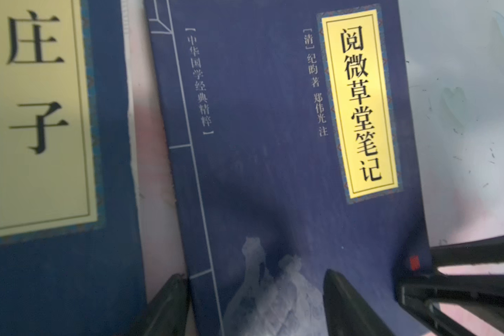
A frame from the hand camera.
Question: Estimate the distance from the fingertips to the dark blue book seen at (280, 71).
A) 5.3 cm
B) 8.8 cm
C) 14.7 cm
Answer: B)

